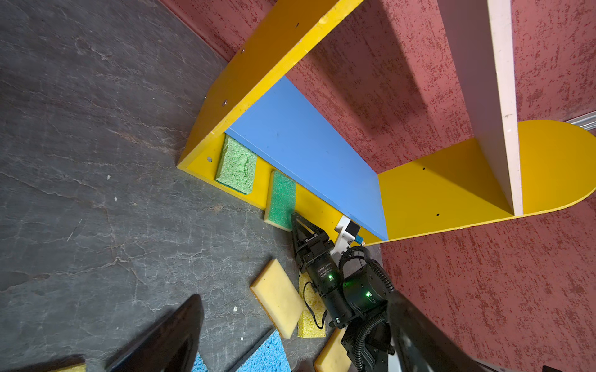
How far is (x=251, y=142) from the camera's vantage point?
29.1 centimetres

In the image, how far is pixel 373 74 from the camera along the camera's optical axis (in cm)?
55.1

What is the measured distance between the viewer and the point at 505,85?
0.202 m

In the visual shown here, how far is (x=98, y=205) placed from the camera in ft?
0.860

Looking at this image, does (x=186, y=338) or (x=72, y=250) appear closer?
(x=186, y=338)

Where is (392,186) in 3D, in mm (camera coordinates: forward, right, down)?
(612, 283, 6)

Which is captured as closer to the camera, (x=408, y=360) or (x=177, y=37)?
(x=408, y=360)

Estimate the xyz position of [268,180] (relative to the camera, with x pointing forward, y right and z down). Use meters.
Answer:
(0.482, -0.063, -0.008)

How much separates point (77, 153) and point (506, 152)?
0.548 m

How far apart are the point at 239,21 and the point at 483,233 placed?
94.4 centimetres

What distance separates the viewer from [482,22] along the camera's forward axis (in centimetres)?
17.7

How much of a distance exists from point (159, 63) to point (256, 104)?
0.220 meters

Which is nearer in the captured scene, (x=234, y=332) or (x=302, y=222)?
(x=234, y=332)

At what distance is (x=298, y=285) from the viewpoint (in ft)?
1.533

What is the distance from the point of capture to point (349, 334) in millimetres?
347

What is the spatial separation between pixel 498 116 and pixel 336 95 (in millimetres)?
419

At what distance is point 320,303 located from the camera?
0.480 m

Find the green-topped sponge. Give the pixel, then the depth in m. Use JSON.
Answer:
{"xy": [280, 201], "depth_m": 0.463}
